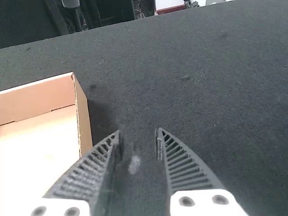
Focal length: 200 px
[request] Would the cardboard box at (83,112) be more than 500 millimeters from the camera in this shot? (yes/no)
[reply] No.
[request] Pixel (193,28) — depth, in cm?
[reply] The camera is 32.6 centimeters from pixel (193,28).
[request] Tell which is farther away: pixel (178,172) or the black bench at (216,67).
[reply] Farther: the black bench at (216,67)
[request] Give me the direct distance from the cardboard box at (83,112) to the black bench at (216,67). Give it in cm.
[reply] Best guess: 17.9 centimeters.
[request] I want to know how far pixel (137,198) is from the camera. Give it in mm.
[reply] 192 millimeters, roughly.
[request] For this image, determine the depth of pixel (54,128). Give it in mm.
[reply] Pixel (54,128) sits about 250 millimeters away.
